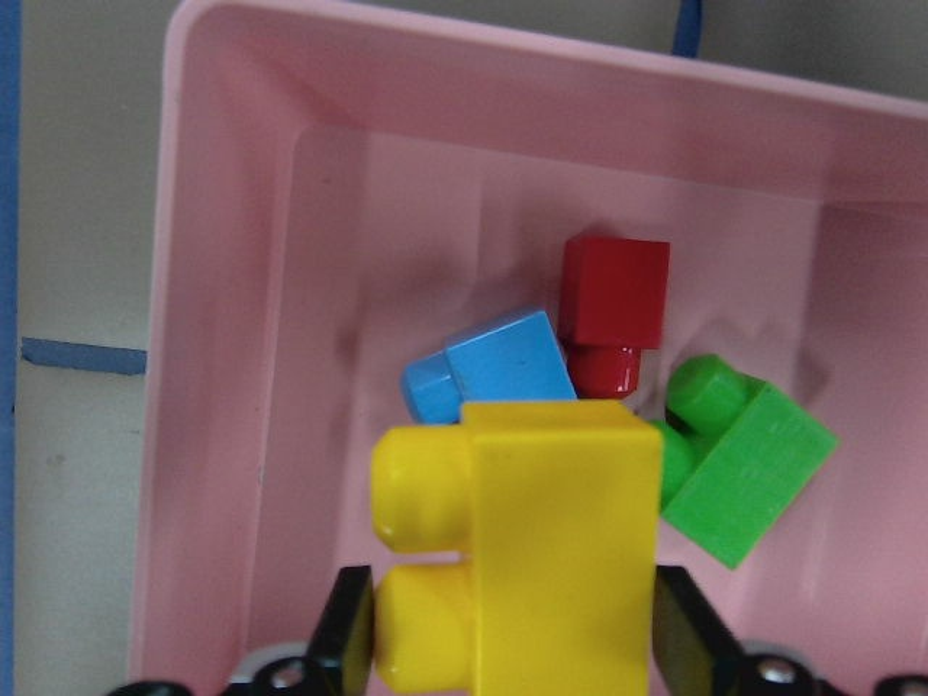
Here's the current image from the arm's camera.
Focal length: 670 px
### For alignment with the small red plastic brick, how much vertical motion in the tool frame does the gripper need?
Up by 0.072m

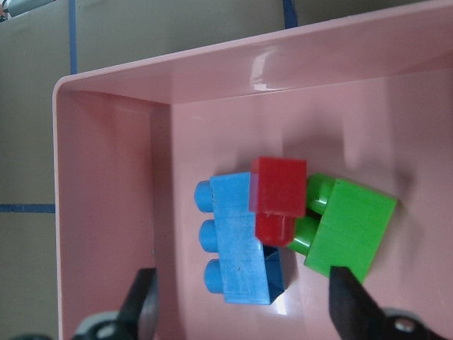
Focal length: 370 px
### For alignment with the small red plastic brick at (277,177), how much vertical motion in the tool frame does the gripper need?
Up by 0.032m

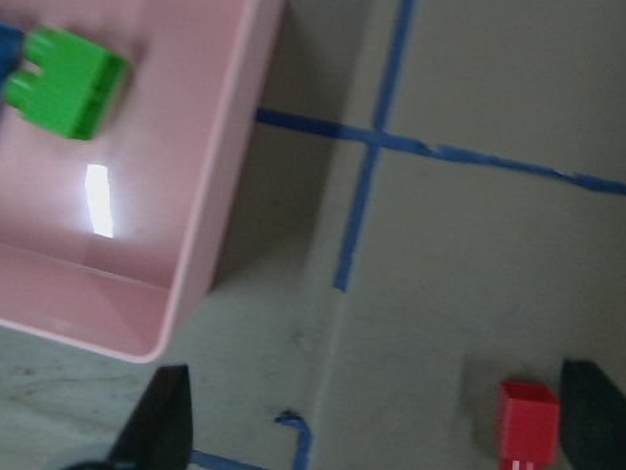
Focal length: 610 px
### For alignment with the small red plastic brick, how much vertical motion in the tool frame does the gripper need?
Down by 0.112m

